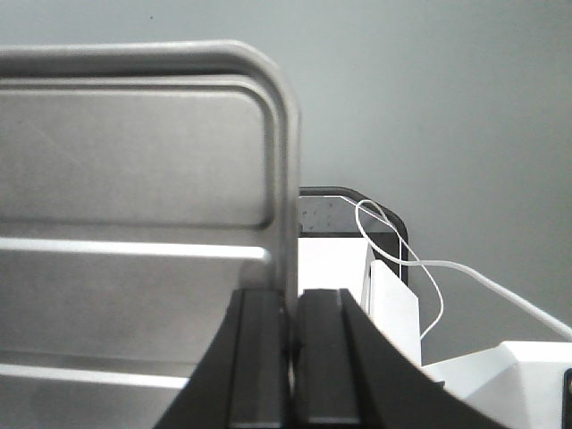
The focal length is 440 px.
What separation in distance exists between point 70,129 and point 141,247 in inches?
1.48

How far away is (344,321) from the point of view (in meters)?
0.10

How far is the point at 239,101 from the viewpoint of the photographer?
0.381 feet

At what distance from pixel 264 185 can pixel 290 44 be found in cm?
92.3

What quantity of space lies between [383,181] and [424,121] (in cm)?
17.2

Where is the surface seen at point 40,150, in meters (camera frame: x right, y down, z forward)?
(-0.069, -0.014, 0.125)

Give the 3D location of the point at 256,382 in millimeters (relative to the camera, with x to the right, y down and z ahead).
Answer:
(-5, 33, 81)

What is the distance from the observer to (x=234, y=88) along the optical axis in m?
0.12

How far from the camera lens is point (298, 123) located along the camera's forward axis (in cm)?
11.8

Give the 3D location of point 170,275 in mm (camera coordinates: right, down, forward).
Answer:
(-34, 22, 128)

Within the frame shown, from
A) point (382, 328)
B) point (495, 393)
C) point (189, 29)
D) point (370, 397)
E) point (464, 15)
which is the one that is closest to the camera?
point (370, 397)

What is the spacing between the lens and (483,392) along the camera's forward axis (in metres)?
0.35

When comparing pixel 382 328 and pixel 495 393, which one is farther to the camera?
pixel 382 328

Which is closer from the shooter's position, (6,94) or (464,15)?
(6,94)

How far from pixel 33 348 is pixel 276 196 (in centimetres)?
9.3

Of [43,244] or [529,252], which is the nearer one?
[43,244]

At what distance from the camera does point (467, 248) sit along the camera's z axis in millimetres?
1008

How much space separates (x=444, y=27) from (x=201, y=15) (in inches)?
21.67

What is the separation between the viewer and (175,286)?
12.9cm

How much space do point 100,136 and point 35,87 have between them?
2.4 centimetres

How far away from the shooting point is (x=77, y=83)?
12.1 cm

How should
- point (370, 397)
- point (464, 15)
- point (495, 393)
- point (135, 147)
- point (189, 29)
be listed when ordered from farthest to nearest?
point (189, 29)
point (464, 15)
point (495, 393)
point (135, 147)
point (370, 397)

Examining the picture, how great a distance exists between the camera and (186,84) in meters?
0.12
